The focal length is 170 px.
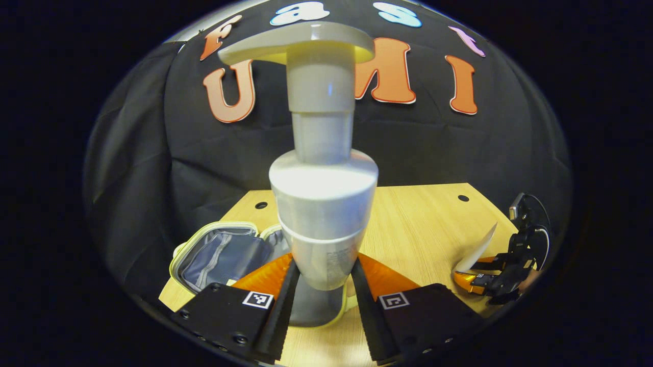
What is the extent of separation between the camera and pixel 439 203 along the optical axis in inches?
20.99

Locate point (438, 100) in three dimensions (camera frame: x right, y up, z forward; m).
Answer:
(0.412, 0.364, 0.406)

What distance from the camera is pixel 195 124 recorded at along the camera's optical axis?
51.3 cm

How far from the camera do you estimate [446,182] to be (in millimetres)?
632

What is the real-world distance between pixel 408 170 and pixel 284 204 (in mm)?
663

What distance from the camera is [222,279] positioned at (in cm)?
27.2

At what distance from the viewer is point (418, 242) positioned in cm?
39.0

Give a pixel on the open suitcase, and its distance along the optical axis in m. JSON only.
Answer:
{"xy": [224, 253], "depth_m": 0.359}

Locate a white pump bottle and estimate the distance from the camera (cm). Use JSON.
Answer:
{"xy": [324, 204], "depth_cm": 6.3}

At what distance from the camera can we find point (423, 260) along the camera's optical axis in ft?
1.089

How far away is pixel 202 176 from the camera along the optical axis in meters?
0.664

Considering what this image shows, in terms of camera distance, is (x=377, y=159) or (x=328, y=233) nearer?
(x=328, y=233)

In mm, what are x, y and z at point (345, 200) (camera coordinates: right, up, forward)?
(7, -6, 64)

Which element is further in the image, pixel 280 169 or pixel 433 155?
pixel 433 155

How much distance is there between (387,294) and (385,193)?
60.3 cm

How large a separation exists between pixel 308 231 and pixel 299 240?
12 mm

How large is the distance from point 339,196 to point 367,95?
21.06 inches

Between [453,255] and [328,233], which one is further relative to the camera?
[453,255]

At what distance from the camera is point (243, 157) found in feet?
2.032
